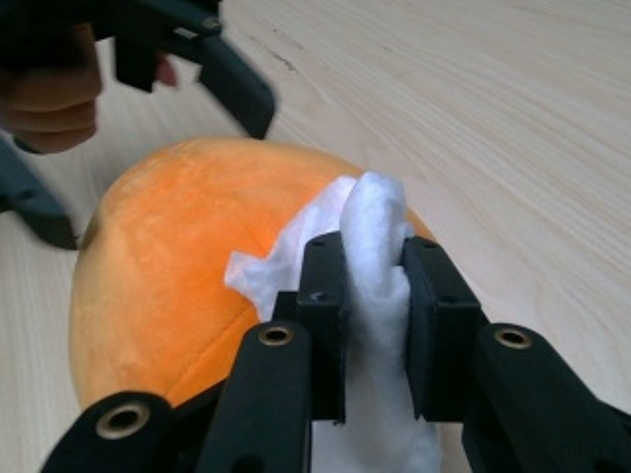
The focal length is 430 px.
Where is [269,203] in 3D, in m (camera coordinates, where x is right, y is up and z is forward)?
(-0.010, 0.007, 0.098)

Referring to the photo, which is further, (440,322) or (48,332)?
(48,332)

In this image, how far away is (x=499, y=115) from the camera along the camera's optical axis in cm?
29.1

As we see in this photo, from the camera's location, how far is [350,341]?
0.274 ft

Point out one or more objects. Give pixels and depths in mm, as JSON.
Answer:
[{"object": "white wipe", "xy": [373, 257], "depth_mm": 85}]

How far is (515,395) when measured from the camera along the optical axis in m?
0.05

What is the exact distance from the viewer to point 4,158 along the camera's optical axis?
0.12 meters

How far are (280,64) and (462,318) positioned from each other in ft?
1.15

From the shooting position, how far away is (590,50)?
1.096ft

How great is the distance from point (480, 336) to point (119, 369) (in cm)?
7.5

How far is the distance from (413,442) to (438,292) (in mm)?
35

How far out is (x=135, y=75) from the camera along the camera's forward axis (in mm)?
179

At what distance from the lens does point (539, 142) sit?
0.27 m

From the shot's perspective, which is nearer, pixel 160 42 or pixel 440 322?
pixel 440 322

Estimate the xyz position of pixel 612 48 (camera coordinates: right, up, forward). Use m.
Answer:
(0.236, 0.150, 0.332)

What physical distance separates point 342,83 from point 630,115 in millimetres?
201

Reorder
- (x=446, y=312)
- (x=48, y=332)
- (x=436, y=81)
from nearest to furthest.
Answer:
1. (x=446, y=312)
2. (x=48, y=332)
3. (x=436, y=81)

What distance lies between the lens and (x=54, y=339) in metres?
0.21
